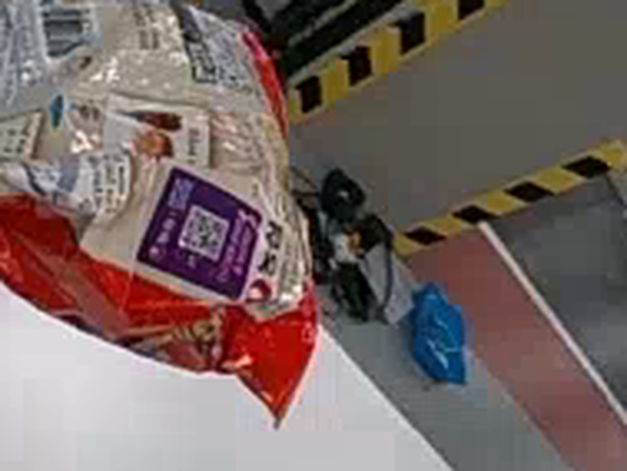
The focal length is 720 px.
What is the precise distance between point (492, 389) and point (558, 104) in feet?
3.987

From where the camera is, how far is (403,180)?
241.2 centimetres

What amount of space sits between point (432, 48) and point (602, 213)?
14.204ft

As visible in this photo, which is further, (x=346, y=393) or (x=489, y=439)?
(x=489, y=439)

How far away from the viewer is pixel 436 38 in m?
2.115

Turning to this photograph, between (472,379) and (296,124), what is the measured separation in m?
1.165

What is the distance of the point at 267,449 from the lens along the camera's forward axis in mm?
557

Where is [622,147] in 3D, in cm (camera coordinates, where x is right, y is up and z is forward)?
(87.8, 25.9, 221.4)

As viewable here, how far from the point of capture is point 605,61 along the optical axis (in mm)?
2072

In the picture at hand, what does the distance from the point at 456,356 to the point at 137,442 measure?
6.950 feet

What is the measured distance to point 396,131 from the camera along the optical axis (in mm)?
2320

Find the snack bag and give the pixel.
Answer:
[157, 127]

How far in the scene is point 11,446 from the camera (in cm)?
38.6

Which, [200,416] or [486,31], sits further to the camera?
[486,31]

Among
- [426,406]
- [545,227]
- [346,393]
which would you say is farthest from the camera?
[545,227]

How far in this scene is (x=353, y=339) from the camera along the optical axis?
7.225ft

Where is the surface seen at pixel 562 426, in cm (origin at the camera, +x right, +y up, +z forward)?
(105.6, -82.0, 336.0)

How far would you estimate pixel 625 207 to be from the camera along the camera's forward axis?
7.003 meters
